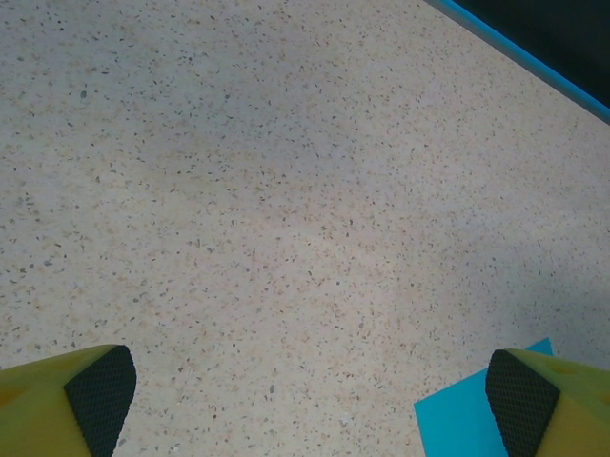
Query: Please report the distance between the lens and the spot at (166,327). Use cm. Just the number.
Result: 23.6
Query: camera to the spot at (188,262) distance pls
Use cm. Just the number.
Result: 24.9
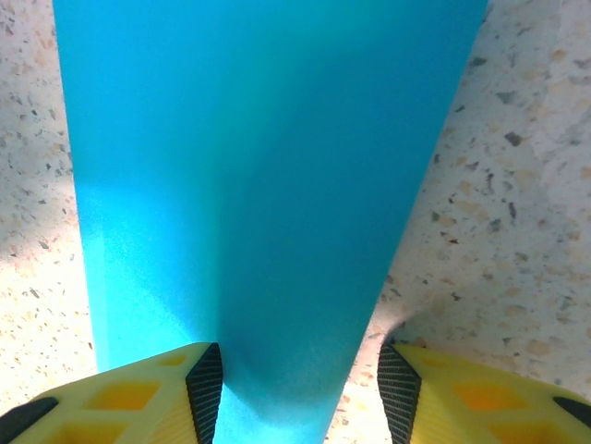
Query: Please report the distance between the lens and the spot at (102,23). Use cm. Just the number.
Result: 8.4
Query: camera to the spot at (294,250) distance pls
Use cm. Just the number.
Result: 8.7
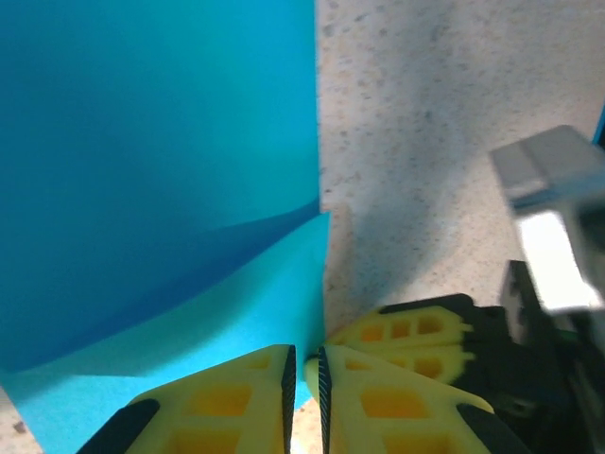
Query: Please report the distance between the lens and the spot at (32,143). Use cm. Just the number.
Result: 6.9
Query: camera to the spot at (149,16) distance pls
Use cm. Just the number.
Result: 7.6
